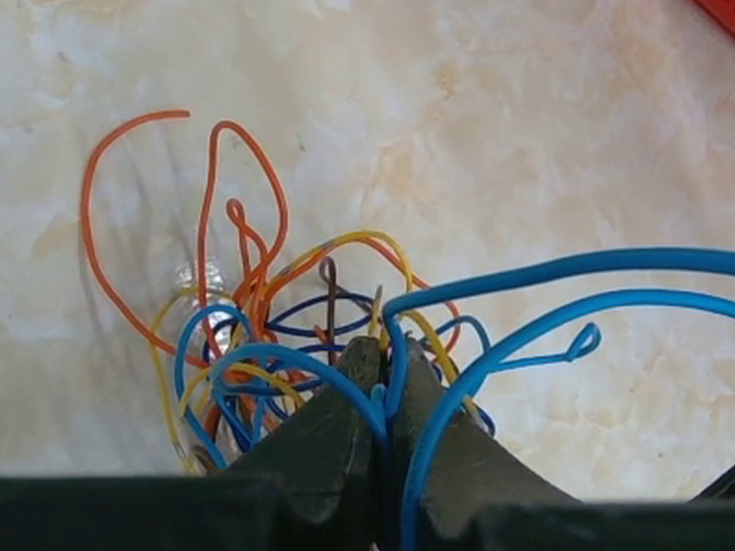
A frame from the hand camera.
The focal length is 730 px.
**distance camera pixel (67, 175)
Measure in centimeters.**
19.8 centimeters.

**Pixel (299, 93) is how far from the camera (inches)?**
9.5 inches.

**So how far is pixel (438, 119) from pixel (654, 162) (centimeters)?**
13.5 centimeters.

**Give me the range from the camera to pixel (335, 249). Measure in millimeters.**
242 millimeters.

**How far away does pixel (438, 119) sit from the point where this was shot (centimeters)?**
27.5 centimeters.

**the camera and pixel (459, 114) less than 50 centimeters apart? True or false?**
True.

